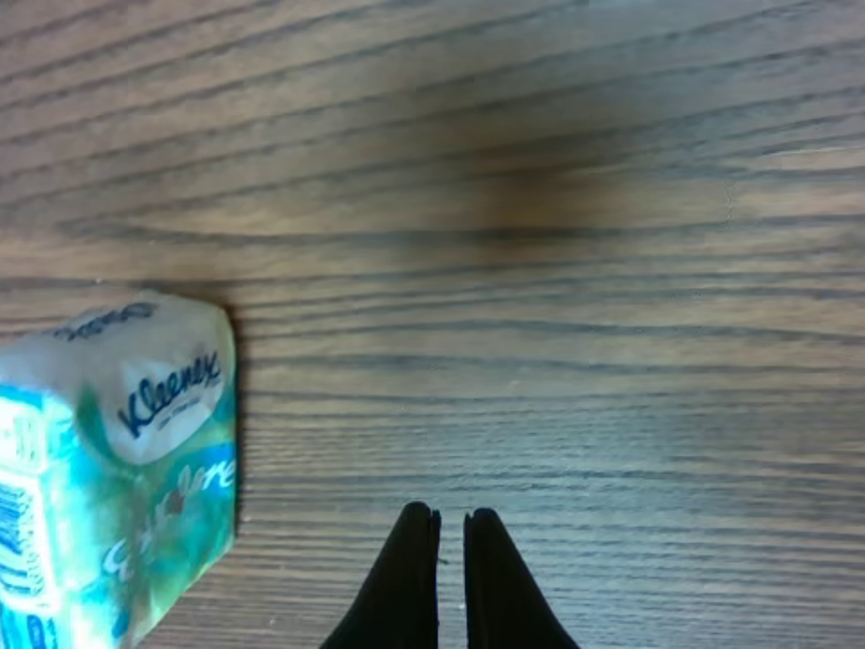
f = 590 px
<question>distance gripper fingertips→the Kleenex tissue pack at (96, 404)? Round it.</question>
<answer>7 centimetres</answer>
